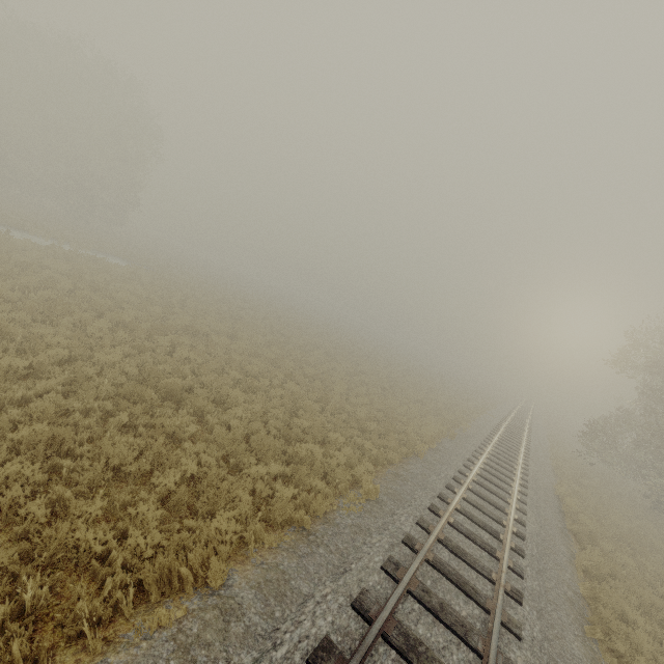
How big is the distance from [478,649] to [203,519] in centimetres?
519

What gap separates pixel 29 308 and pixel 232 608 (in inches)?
468

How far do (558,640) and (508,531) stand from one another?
278 cm

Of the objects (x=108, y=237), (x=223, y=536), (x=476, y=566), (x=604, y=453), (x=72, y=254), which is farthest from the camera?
(x=108, y=237)

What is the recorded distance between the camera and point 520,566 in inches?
324

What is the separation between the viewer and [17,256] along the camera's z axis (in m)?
16.8

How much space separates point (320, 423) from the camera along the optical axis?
1178 centimetres

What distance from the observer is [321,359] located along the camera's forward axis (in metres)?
23.5

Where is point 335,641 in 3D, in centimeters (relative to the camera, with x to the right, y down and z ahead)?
(5, 431, 462)

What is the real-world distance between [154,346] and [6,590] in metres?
9.79

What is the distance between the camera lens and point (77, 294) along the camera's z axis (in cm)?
1434

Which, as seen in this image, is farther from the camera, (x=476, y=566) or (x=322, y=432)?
(x=322, y=432)

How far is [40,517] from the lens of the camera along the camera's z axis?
207 inches

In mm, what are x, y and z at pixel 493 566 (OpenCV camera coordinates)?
(3812, 5552, 7844)

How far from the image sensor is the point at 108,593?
4523 millimetres

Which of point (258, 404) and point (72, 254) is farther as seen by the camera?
point (72, 254)

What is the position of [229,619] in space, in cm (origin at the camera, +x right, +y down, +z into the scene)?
(-137, 386, 445)

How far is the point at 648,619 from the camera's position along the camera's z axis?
8766 millimetres

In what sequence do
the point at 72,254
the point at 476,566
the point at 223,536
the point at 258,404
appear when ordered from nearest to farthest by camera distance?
the point at 223,536, the point at 476,566, the point at 258,404, the point at 72,254

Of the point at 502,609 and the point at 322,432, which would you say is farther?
the point at 322,432

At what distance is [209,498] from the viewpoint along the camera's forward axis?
21.8 ft
